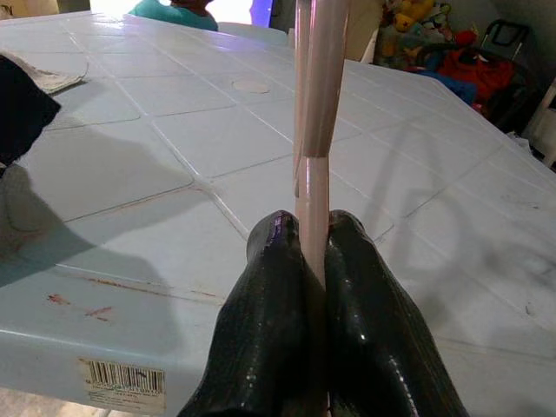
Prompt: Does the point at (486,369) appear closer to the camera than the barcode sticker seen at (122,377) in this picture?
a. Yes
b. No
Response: b.

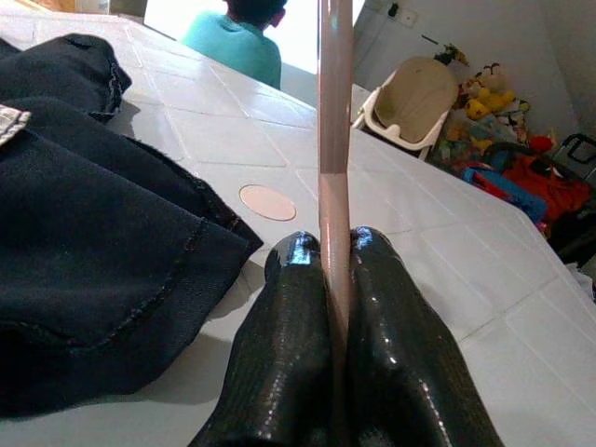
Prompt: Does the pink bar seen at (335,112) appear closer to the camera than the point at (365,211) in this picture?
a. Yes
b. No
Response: a.

